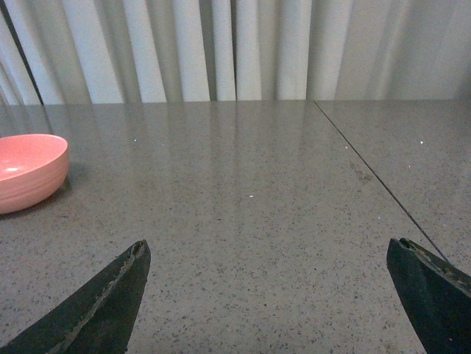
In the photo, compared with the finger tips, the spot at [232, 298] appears lower.
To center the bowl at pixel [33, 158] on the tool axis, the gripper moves 279 mm to the left and 99 mm down.
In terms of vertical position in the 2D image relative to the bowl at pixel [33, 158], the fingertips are further down.
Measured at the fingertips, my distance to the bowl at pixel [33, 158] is 403 mm.
